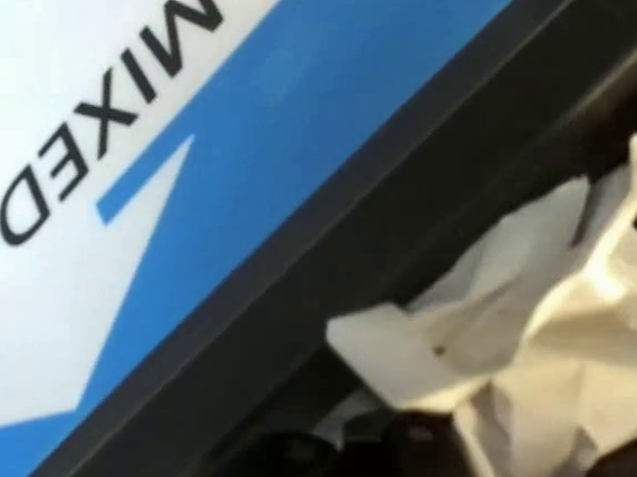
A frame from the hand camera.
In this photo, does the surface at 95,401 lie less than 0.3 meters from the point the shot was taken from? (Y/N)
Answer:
Y
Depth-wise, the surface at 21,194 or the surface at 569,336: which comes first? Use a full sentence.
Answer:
The nearer to the camera, of the surface at 21,194 and the surface at 569,336, is the surface at 569,336.
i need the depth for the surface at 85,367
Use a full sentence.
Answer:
The depth of the surface at 85,367 is 0.157 meters.
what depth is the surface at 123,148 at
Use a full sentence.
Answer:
The camera is separated from the surface at 123,148 by 0.170 meters.
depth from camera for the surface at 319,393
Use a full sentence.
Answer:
The camera is separated from the surface at 319,393 by 0.136 meters.
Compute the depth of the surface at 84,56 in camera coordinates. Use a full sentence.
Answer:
The depth of the surface at 84,56 is 0.187 meters.
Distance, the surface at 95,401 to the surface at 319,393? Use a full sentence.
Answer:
A straight line from the surface at 95,401 to the surface at 319,393 would be 0.046 meters long.
